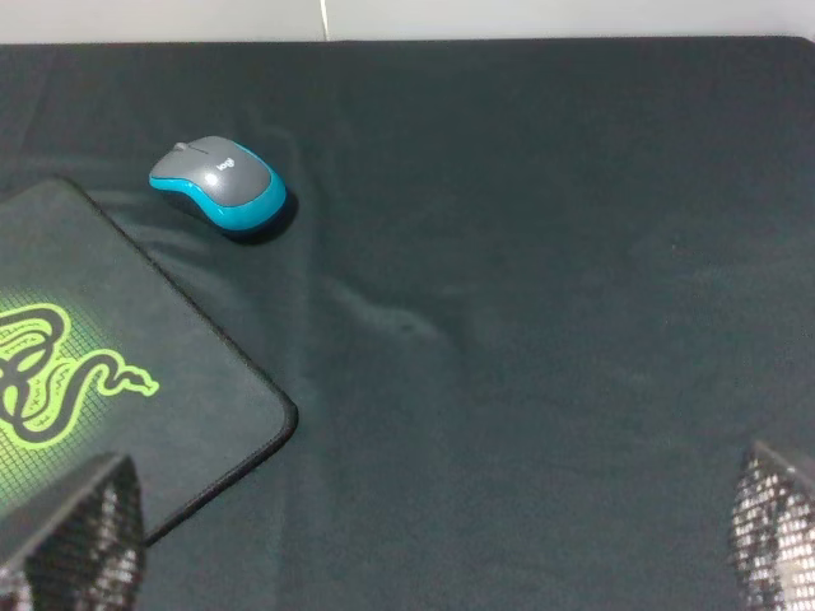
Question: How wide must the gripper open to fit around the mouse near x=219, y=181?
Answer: About 52 millimeters

